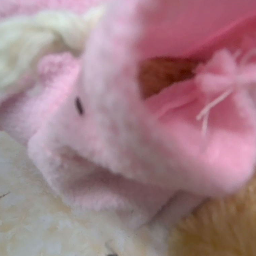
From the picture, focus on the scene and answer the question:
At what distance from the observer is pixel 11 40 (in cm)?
6.8

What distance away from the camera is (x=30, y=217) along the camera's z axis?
275 millimetres

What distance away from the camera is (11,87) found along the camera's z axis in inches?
2.88

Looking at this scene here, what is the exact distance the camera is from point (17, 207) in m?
0.289

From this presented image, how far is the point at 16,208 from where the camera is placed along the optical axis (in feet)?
0.944

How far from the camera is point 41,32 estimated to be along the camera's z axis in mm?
66

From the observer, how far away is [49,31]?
6.6 centimetres

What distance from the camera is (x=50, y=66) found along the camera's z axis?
7.1 centimetres

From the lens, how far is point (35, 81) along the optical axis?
0.074 m

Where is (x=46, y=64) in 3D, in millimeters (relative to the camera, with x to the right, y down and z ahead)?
(-24, -18, 72)
